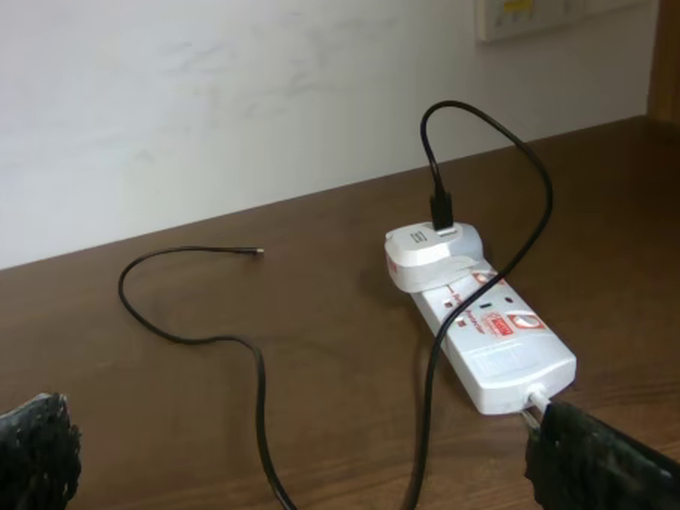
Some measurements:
How far is the adapter near (431, 252) laterally from where the fingertips are?

8.9 centimetres to the right

Find a socket. Give the pixel, then the depth in centimeters.

(493, 335), 31.3 centimetres

